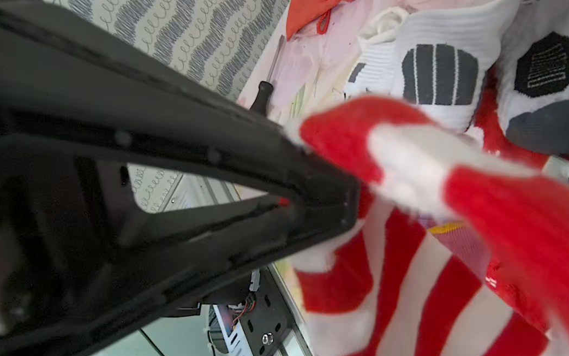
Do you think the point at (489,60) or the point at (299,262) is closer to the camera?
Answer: The point at (299,262).
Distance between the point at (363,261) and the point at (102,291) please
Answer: 6.1 cm.
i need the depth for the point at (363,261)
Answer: 9.4 cm.
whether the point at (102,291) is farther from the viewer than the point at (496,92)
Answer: No.
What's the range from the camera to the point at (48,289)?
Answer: 8.5 cm.
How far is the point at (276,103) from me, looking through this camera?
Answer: 55.0 cm.
